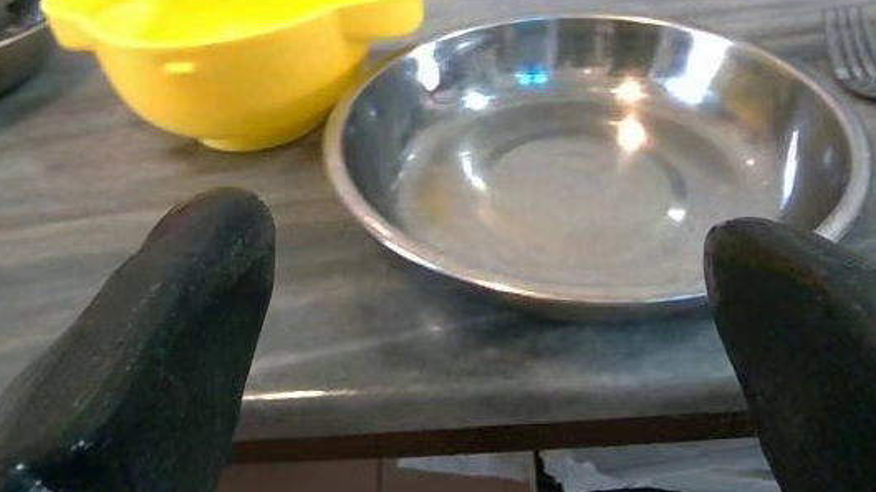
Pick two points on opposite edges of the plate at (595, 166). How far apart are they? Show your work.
Real span: about 15.5 cm
Opposite edges: (327, 166), (870, 166)
Span in pixels = 870 - 327 = 543 px
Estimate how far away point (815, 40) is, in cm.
31.3
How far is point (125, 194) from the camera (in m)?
0.26
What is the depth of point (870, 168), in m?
0.18
